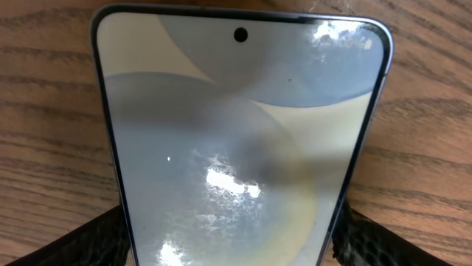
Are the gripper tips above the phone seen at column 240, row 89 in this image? no
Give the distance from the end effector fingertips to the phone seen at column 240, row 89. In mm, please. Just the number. 56
